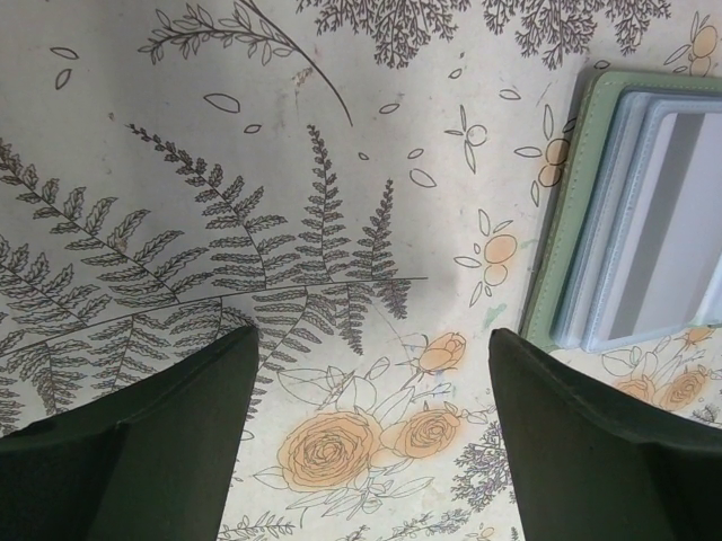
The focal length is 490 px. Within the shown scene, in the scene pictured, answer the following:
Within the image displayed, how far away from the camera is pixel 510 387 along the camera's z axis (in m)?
0.12

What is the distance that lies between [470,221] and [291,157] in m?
0.06

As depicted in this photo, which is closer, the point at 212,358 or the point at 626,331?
the point at 212,358

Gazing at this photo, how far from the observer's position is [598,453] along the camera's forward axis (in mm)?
74

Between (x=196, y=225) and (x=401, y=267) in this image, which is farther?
(x=401, y=267)

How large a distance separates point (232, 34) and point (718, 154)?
0.16 m

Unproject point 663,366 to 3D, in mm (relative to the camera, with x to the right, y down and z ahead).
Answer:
(147, 47, 227)

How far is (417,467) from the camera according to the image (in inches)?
8.01

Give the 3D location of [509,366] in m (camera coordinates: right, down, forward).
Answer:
(0.039, 0.025, 0.126)

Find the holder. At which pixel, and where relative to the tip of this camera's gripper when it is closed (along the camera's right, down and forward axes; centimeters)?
(689, 214), offset (11.4, -4.0, 2.0)

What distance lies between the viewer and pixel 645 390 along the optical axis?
0.756 feet

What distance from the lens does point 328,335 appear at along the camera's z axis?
0.16 m

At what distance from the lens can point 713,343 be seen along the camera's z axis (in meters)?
0.23

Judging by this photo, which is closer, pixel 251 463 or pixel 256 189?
pixel 256 189

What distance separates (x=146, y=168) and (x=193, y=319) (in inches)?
1.79

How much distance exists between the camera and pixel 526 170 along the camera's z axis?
0.15 metres

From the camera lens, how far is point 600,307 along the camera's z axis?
6.88 inches

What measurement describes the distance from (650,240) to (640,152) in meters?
0.04
